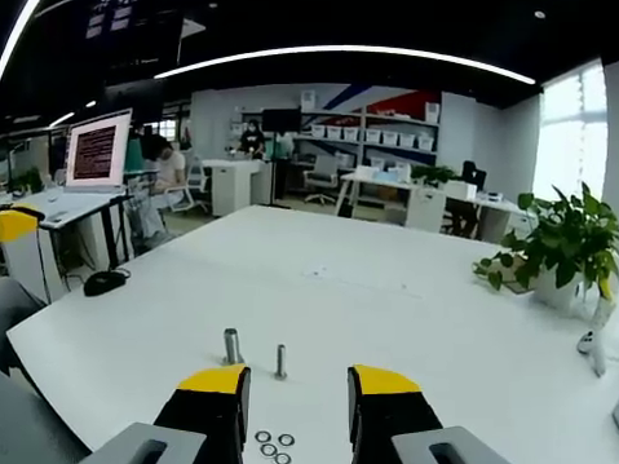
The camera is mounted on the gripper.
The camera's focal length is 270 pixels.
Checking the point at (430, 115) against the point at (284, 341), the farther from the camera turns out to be the point at (430, 115).
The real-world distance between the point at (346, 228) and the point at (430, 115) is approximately 5184 mm.
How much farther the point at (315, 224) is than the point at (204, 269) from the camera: 462 mm.
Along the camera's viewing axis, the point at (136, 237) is 2123 mm out.
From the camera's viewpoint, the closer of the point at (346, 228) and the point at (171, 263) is the point at (171, 263).
